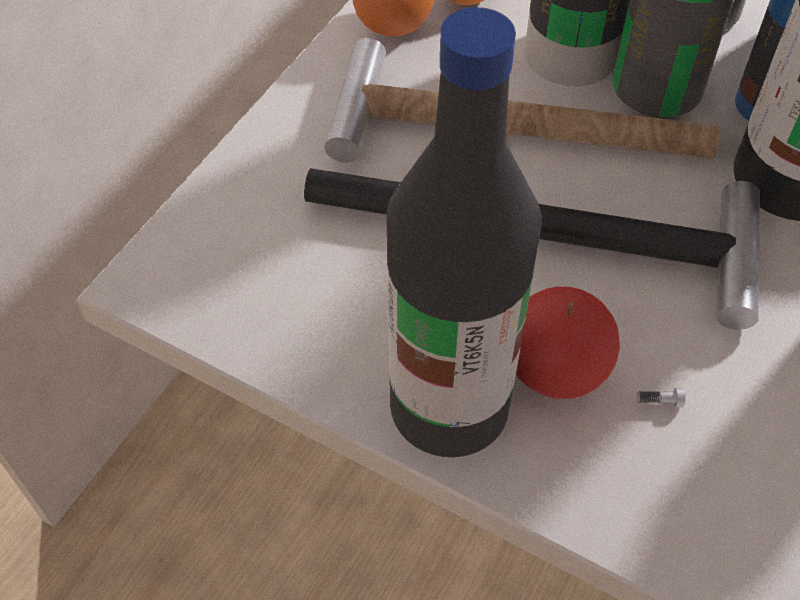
**Question:** camera to the bottle @ (461, 252) distance pls
I need it in cm. Tell me briefly.
**Answer:** Around 47.4 centimetres.

**Question:** How wide does the bottle @ (461, 252) measure? I need it in cm. Tell me briefly.
**Answer:** Close to 7.3 centimetres.

**Question:** Work out how far the bolt @ (663, 397) is from the hammer @ (616, 235). I need it in cm. Answer in a sentence.
**Answer:** My estimate is 12.2 centimetres.

